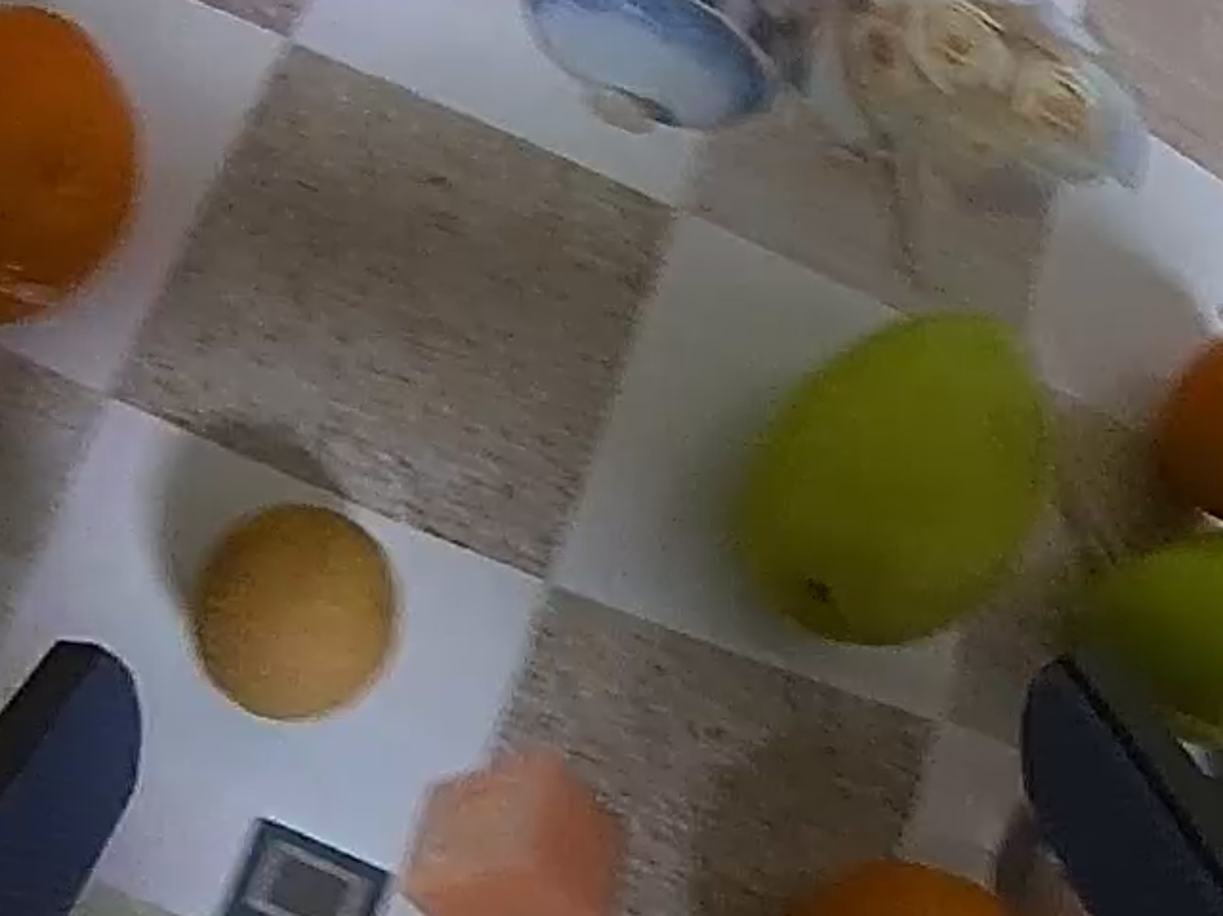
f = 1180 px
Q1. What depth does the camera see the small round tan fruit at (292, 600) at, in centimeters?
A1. 13.1 centimeters

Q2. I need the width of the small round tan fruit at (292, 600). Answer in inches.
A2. 1.0 inches

